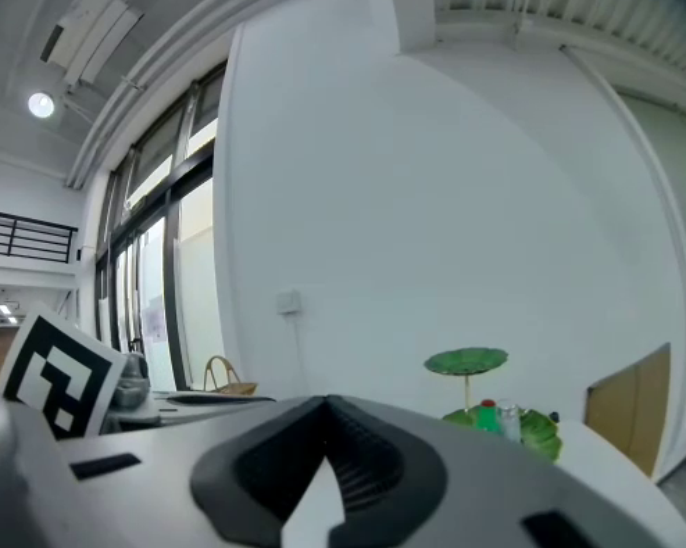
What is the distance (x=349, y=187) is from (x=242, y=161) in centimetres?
63.2

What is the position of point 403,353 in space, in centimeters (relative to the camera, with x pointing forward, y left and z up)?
(65.9, -20.4, -26.1)

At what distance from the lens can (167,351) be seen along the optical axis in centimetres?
140.1

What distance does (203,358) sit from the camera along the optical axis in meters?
1.30

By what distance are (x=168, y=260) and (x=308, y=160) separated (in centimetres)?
151.3

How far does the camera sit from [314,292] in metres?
0.77

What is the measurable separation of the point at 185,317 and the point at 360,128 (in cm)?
174.9

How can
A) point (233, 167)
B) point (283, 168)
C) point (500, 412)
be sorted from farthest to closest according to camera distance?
point (233, 167) → point (283, 168) → point (500, 412)

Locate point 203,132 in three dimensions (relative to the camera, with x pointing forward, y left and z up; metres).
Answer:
(1.699, 1.403, 1.498)

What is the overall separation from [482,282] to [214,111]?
9.232 feet

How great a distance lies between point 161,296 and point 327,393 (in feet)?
5.76

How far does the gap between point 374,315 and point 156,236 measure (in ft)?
7.34

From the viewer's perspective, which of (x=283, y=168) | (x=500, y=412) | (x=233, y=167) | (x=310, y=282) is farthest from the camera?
(x=233, y=167)

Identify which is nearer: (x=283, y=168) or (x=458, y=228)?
(x=458, y=228)

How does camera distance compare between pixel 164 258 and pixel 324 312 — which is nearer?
pixel 324 312

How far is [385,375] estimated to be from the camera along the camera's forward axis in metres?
0.66

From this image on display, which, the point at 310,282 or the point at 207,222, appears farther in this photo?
the point at 207,222

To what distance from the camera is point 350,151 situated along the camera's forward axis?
2.642ft

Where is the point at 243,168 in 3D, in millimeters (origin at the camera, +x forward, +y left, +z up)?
(958, 499, 551)

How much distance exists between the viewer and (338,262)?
2.498 ft

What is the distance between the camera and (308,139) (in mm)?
869

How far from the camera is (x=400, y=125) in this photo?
0.77 m

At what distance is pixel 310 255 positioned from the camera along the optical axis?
796 mm
